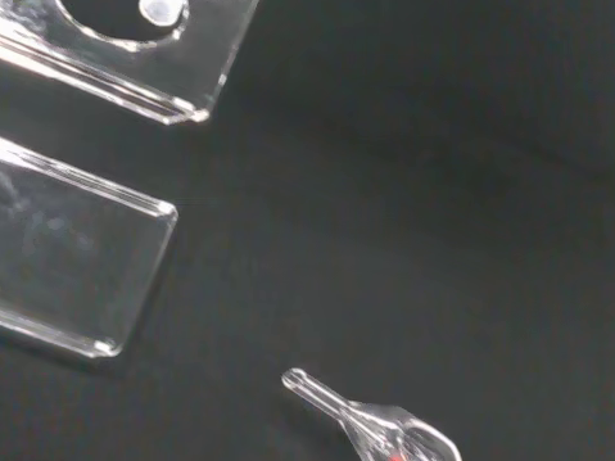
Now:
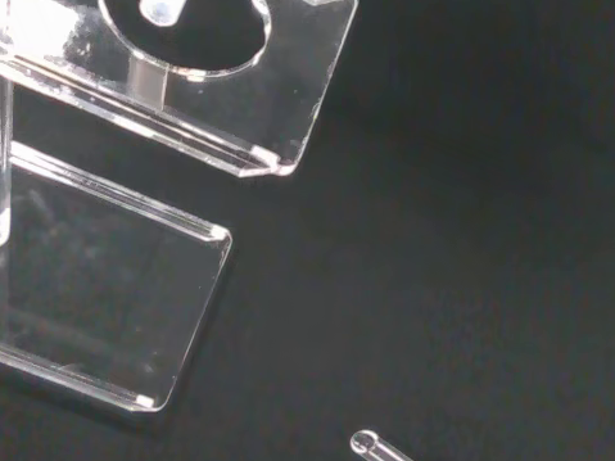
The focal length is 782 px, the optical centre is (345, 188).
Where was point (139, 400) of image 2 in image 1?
[97, 346]
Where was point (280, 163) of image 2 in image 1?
[195, 111]
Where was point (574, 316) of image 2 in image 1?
[482, 276]
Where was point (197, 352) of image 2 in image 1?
[147, 307]
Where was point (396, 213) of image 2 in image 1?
[324, 191]
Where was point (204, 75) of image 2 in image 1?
[136, 45]
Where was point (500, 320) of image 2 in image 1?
[416, 279]
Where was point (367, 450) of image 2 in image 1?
[297, 385]
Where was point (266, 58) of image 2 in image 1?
[185, 34]
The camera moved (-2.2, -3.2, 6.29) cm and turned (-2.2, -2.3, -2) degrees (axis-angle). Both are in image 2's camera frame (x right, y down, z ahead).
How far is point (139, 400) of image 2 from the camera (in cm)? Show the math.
Same point in image 1: (97, 346)
Lens distortion: small
Without the rotation = (97, 346) rotated by (2.2, 2.3, 2) degrees = (128, 305)
Disparity in y = 305 - 400 = -95 px
Pixels from centre = 305 - 188 = 117 px
Depth = (focal length * move down - pixels from centre * move ahead) / disparity = (782 * (-3.2) - 117 * 6.29) / (-95) = (-2502.4 - 735.93) / (-95) = -3238.33 / (-95) = 34.1 cm
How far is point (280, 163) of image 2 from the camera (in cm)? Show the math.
Same point in image 1: (195, 111)
Lens distortion: small
Without the rotation = (195, 111) rotated by (2.2, 2.3, 2) degrees = (230, 77)
Disparity in y = 77 - 163 = -86 px
Pixels from centre = 77 - 188 = -111 px
Depth = (focal length * move down - pixels from centre * move ahead) / disparity = (782 * (-3.2) - (-111) * 6.29) / (-86) = (-2502.4 - (-698.19)) / (-86) = -1804.21 / (-86) = 21.0 cm
